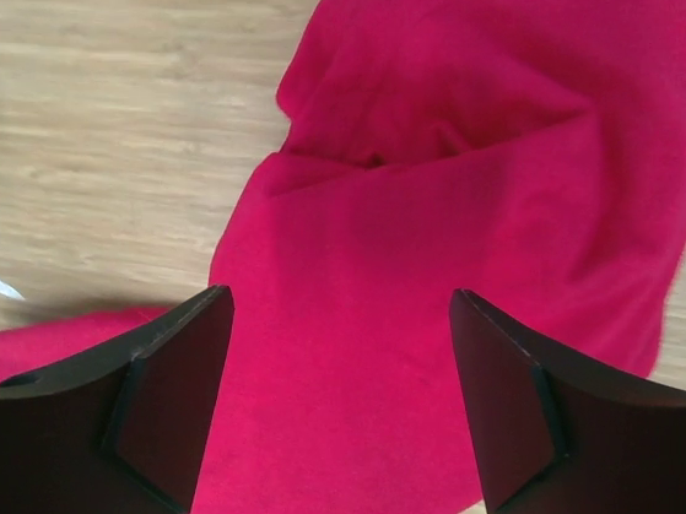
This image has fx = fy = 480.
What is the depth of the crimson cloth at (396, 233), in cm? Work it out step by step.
Actual size: about 18.6 cm
Edges: (233, 215), (677, 265)
Apparent size = sqrt((677 - 233)^2 + (265 - 215)^2) = 447 px
Depth = focal length * actual size / apparent size = 480 * 18.6 / 447 = 20.0 cm
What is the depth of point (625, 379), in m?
0.076
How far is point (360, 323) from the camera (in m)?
0.223
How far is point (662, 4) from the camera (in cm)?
17.1
